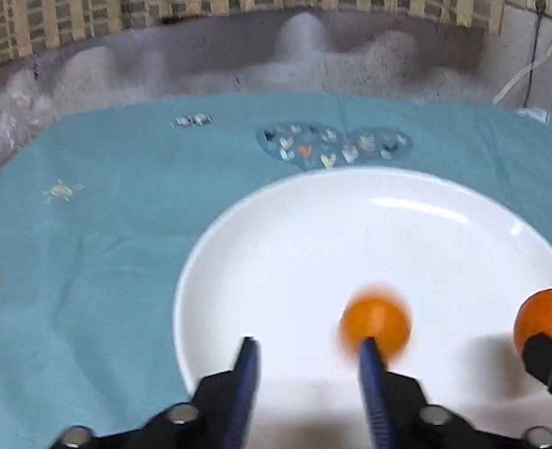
Question: How far away does point (512, 207) sit from the point where this was shot?
Answer: About 28.7 centimeters.

Question: Is it the case that point (357, 190) lies farther from the camera than point (508, 78)? (yes/no)
Answer: No.

Question: What's the distance to point (188, 321) from the camera position?
Answer: About 18.2 centimeters.

Question: Please tell me the depth of point (469, 280) as seen from the camera.
Answer: About 22.5 centimeters.

Question: Which has the larger depth value, point (313, 359) or point (189, 213)?
Answer: Point (189, 213).

